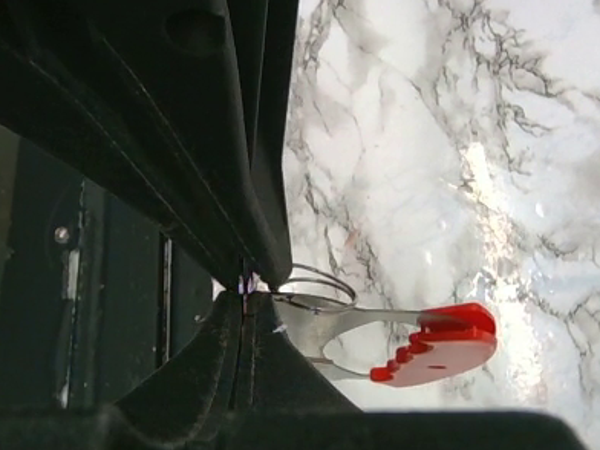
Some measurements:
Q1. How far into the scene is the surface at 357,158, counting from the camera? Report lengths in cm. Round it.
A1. The depth is 39 centimetres.

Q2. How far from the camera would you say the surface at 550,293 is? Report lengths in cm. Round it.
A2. About 33 centimetres from the camera.

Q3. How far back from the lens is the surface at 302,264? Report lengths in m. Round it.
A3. It's roughly 0.38 metres from the lens.

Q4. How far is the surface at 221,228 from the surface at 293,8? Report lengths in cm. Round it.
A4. They're about 5 centimetres apart.

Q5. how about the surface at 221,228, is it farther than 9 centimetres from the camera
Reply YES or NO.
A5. YES

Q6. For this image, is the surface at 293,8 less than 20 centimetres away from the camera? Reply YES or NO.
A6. YES

